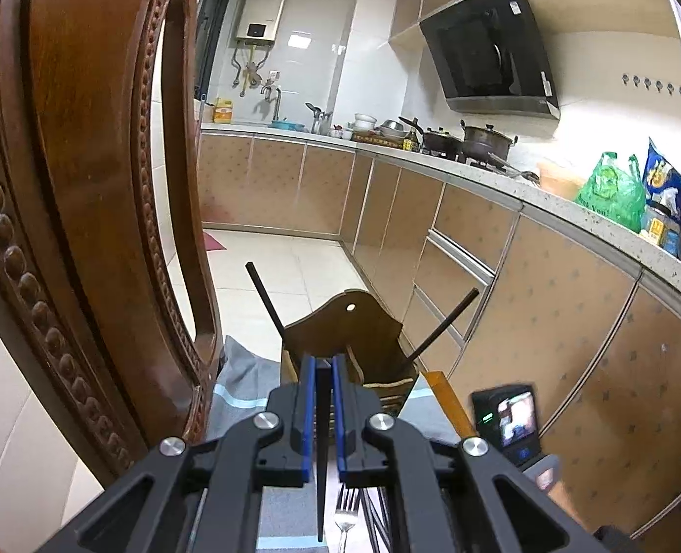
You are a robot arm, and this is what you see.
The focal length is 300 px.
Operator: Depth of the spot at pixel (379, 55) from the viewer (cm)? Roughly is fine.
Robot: Approximately 190 cm.
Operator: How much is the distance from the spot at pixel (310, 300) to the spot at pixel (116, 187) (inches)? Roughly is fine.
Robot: Just about 54 in.
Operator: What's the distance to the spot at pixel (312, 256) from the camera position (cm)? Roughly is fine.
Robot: 202 cm, roughly.
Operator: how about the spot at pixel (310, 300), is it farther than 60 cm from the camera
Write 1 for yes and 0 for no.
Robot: 1
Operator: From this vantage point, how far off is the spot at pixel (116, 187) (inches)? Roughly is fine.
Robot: I'd estimate 6 in.
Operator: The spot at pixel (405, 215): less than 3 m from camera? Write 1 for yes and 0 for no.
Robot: 1
